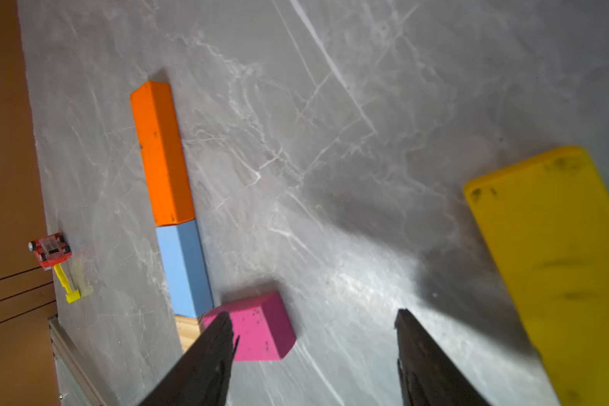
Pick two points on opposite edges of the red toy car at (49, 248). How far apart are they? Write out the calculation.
True size ≈ 4.0 cm
Edges: (44, 238), (57, 264)
Size in pixels = √((57 - 44)² + (264 - 238)²) = 29 px
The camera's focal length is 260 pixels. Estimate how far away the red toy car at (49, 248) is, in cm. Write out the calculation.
Distance = focal length · true size / size in pixels = 260 · 4.0 / 29 = 35.9 cm
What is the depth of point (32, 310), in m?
0.46
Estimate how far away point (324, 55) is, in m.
0.11
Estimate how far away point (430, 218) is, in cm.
10.0
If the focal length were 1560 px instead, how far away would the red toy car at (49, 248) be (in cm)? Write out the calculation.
Distance = focal length · true size / size in pixels = 1560 · 4.0 / 29 = 215.2 cm
